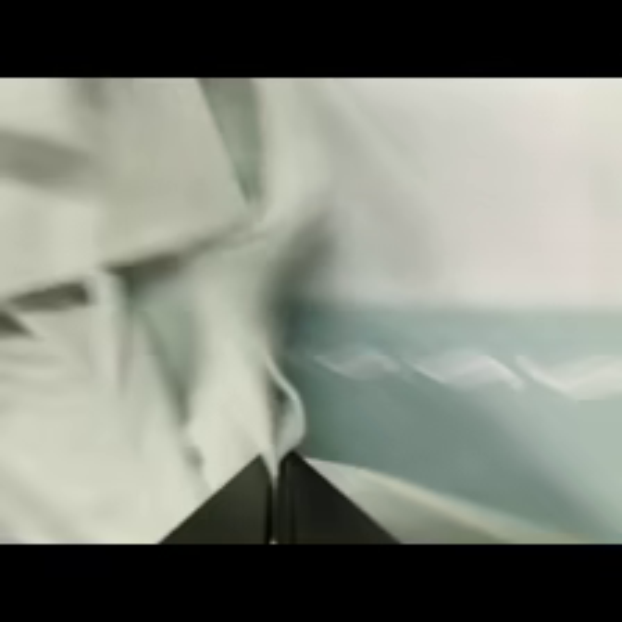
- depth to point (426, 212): 16.9 centimetres.
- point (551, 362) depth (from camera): 16.8 centimetres.
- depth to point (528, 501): 18.5 centimetres.
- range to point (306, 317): 20.3 centimetres.
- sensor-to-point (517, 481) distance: 18.5 centimetres.
